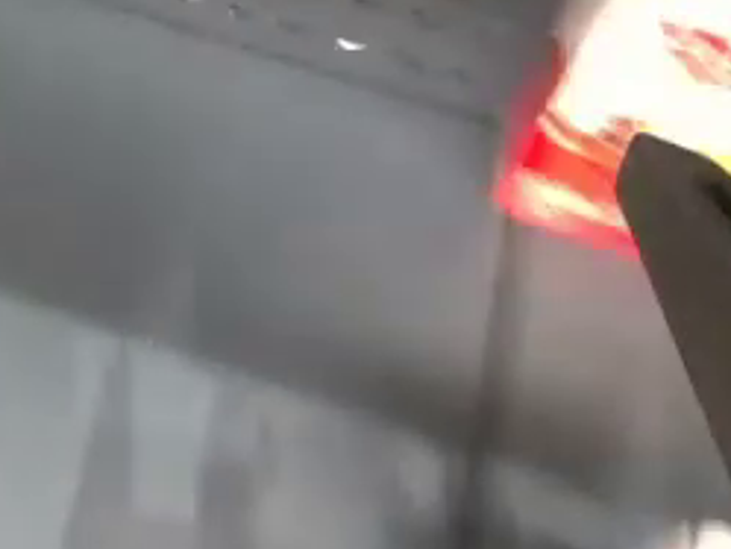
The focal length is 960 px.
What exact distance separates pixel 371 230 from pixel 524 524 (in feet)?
0.40

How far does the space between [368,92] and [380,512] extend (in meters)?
0.19

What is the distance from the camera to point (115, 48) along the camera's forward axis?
0.41 meters

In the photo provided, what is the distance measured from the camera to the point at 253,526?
1.039ft

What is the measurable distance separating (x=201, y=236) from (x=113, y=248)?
3.5 cm

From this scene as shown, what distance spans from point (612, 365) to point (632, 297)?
35mm

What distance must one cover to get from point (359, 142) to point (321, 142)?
0.66 inches

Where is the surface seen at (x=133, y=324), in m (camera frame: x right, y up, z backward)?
(-0.085, -0.018, -0.343)

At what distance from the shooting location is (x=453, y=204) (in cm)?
40.9

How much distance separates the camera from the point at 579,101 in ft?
1.25

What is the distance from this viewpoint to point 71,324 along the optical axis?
337mm

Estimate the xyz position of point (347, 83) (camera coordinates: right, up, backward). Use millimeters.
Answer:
(-9, 86, -428)

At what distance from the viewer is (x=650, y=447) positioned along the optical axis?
1.215ft

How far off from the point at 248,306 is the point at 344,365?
1.63 inches

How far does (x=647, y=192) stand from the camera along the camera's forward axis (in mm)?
125

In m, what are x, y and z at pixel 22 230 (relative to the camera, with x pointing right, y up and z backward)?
(-0.132, 0.017, -0.352)

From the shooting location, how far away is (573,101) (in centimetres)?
38.3

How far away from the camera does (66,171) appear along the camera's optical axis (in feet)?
1.22
